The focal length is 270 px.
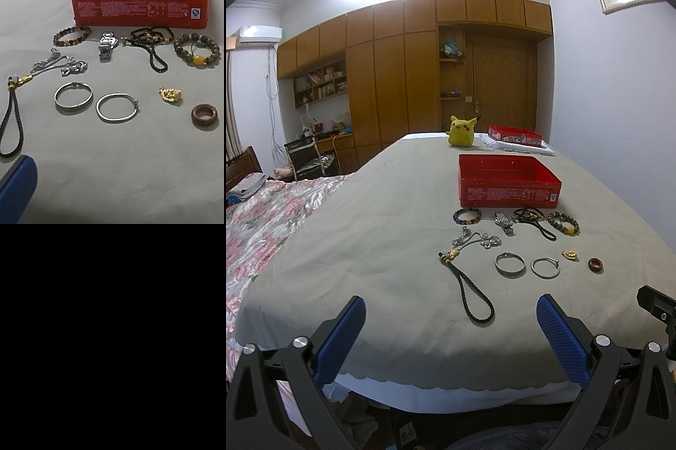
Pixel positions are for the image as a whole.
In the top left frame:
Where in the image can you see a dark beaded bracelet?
(71, 35)

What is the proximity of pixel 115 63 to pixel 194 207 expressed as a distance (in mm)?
236

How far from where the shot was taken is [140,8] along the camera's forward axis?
0.427m

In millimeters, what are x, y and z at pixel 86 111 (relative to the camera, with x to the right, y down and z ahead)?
(-31, -1, 320)

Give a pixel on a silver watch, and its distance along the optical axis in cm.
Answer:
(106, 46), 39.0 cm

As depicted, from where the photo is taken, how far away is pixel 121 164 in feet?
0.858

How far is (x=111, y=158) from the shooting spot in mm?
268

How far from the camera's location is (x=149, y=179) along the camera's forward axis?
9.69 inches

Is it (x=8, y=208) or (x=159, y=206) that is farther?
(x=159, y=206)

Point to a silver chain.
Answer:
[60,64]

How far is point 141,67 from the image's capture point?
14.43 inches

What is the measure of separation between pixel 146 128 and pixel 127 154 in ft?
0.128

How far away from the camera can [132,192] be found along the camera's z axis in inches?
9.47

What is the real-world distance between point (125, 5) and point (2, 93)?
0.252 meters

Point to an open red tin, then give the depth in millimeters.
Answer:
(142, 4), 422 millimeters

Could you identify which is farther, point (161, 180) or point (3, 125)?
point (3, 125)

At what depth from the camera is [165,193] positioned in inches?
9.21

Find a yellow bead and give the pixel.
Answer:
(198,60)

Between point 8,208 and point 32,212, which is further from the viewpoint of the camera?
point 32,212

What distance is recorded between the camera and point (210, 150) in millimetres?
257

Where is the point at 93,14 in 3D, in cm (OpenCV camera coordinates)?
(-3.6, -17.7, 45.8)

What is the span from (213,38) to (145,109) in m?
0.196

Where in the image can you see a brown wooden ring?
[204, 115]
